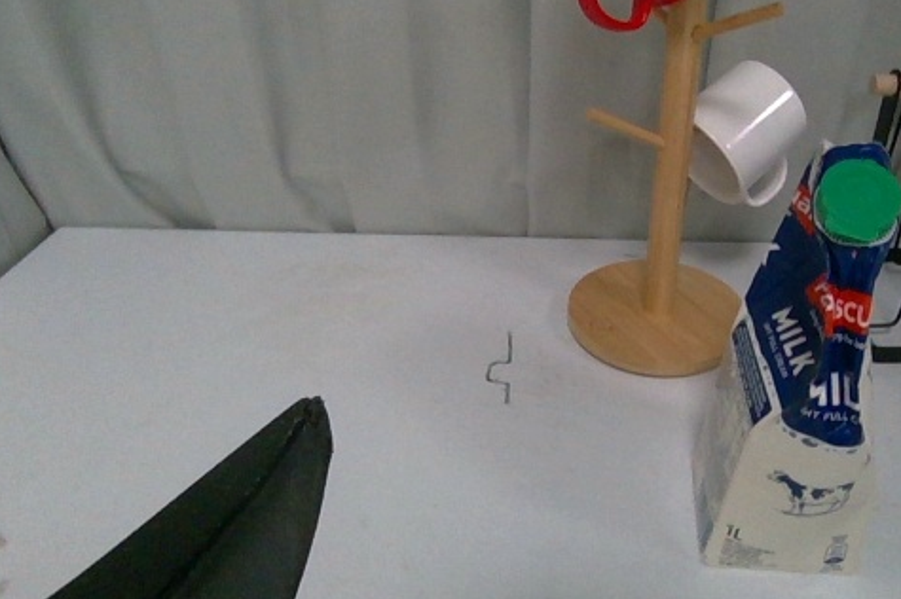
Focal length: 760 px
[request] Which vertical edge of the picture, left or right, is furthest from the wooden stand at pixel column 655, row 315?
[reply] left
[request] When the gripper slides sideways to push the green cap at pixel column 856, row 201, which side of the gripper leads, right or left, from the camera's view?
[reply] right
[request] Would the milk carton at pixel column 780, row 467 be left of centre in a horizontally flipped copy of this image?
[reply] yes
[request] If you covered the half of the photo that doesn't show the milk carton at pixel column 780, row 467, which half would stay visible, left or right?
[reply] right
